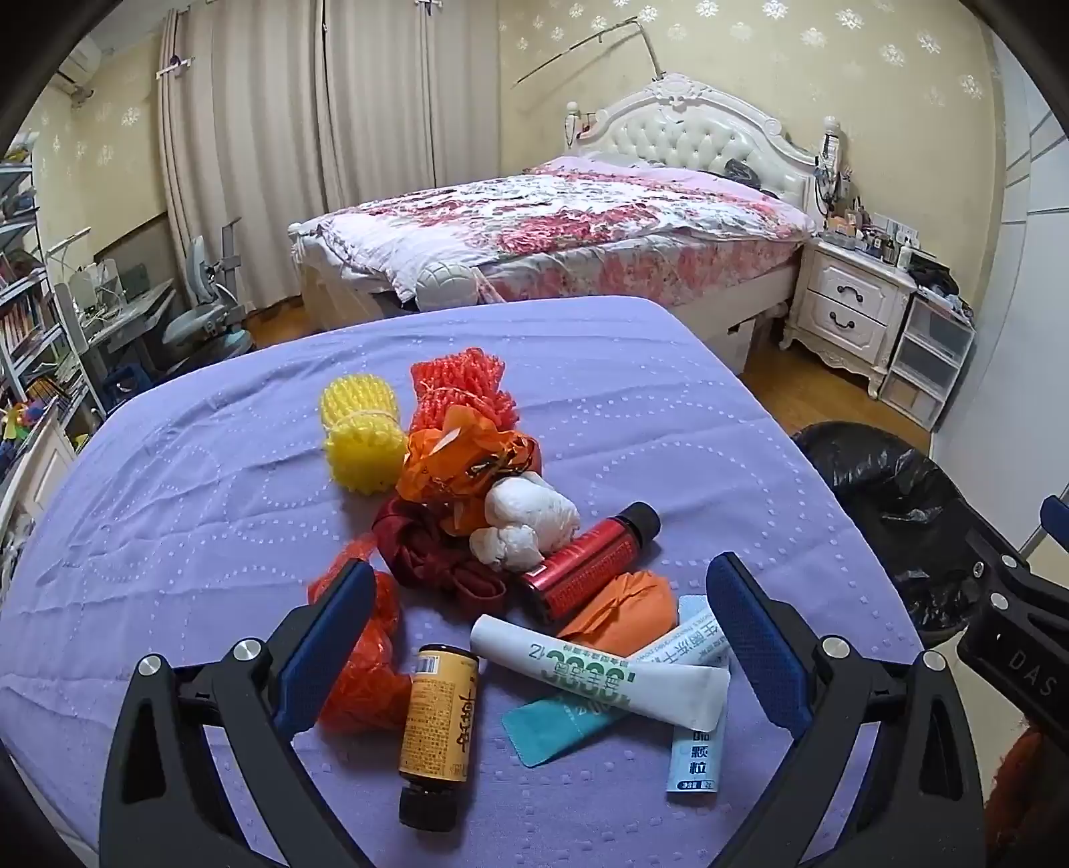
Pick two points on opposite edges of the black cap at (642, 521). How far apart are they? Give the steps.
Physical size ~ 1.8 cm
Edges: (629, 505), (654, 537)
Size in the image = sqrt((654 - 629)**2 + (537 - 505)**2) = 41 px
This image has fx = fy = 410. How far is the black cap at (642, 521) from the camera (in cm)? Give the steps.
Depth = focal length * physical size / size in the image = 410 * 1.8 / 41 = 18.0 cm
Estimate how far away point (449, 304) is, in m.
0.531
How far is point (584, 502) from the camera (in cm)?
20.7
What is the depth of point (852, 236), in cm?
124.9
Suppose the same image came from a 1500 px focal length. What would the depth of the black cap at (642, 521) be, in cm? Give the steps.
Depth = focal length * physical size / size in the image = 1500 * 1.8 / 41 = 65.9 cm
